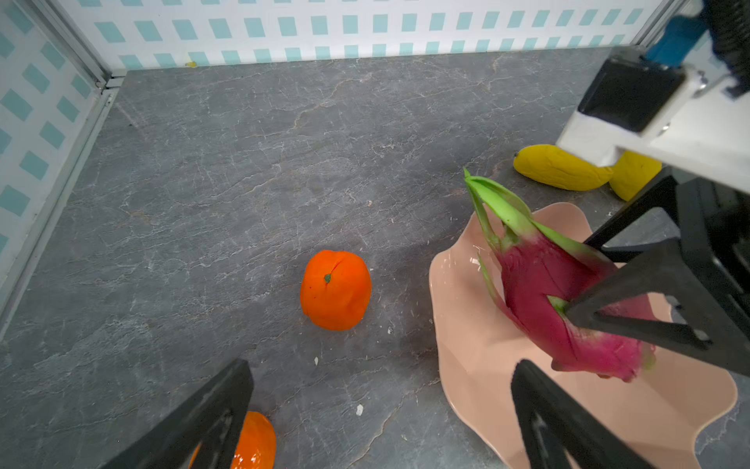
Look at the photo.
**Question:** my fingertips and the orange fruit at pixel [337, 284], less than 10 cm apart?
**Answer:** Nope.

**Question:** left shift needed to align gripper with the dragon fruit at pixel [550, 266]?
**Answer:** Nope.

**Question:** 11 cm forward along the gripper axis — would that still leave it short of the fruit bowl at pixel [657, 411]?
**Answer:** Nope.

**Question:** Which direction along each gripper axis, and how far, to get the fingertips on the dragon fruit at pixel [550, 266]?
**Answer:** 14.7 cm to the right; 3.8 cm down; 12.0 cm forward.

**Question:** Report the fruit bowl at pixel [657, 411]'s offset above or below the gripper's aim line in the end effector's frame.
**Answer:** 14.7 cm down.

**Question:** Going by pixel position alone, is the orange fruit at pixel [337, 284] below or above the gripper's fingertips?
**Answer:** Above.

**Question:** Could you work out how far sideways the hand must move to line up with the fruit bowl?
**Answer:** 24.3 cm to the right.

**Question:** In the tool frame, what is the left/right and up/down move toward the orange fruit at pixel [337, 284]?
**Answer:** 3.5 cm to the left; 6.1 cm down.

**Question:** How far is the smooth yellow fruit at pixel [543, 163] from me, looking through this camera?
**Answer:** 36.8 cm.

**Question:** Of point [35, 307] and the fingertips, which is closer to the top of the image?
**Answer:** Point [35, 307].

